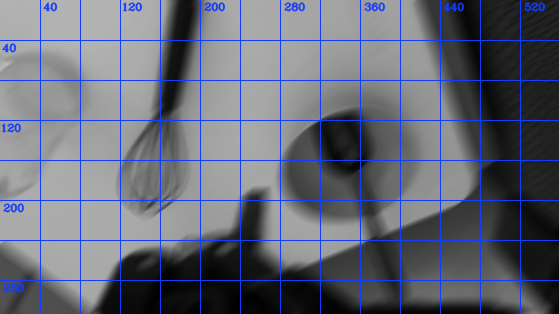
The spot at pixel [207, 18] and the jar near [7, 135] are 0.20 m apart.
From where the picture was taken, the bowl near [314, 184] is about 0.51 m away.
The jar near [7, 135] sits 0.35 m from the camera.
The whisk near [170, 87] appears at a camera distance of 0.45 m.
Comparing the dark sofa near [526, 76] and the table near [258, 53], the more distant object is the dark sofa.
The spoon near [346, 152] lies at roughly 0.47 m from the camera.
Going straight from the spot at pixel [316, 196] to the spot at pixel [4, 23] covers 0.36 m.
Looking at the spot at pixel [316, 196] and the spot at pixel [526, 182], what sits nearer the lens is the spot at pixel [316, 196].
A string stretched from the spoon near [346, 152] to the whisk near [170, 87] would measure 0.20 m.
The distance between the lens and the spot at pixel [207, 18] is 0.43 m.
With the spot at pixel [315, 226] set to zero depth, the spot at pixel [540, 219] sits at -0.47 m.
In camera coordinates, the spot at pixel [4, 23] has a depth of 0.43 m.
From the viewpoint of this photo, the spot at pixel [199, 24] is 0.44 m away.
